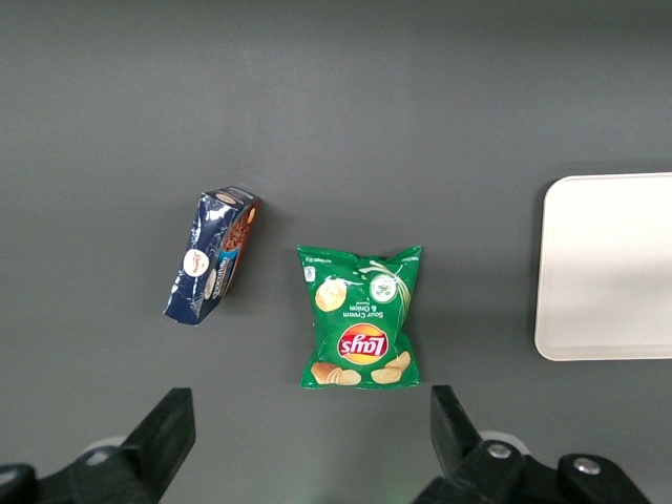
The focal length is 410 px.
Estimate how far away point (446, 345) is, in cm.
58.8
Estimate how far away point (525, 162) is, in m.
0.53
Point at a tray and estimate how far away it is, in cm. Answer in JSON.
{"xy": [609, 263], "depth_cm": 55.4}
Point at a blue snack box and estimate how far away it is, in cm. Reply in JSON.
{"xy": [212, 254], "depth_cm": 45.2}
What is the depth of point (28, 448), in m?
0.63
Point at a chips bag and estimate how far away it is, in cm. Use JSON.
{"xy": [360, 314], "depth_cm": 51.3}
